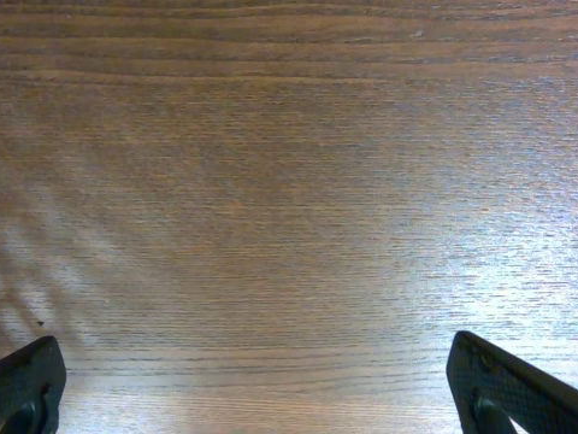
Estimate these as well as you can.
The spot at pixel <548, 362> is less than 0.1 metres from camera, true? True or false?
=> false
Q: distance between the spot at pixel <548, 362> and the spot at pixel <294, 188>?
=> I'd say 16.8 centimetres.
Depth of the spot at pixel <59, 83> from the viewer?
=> 14.9 centimetres or so.
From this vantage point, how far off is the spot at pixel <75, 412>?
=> It's 23.1 centimetres away.
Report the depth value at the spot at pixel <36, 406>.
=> Maybe 8.0 centimetres.
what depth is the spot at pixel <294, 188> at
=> It's 17.1 centimetres away.
